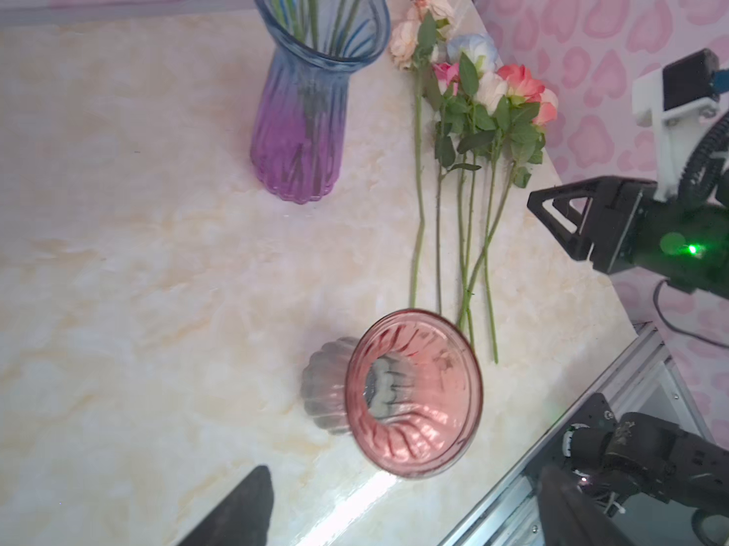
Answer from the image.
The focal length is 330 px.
If a robot cleared objects in order of distance from the camera, farthest first, would the stem at x=416, y=255 be cleared before the vase at x=331, y=35? Answer: yes
Does the vase at x=331, y=35 fail to be nearer the camera than the stem at x=416, y=255? Answer: no
Nudging the vase at x=331, y=35 sideways with fingers on its left side in the camera's view: toward the gripper or away from the gripper? Answer: toward the gripper
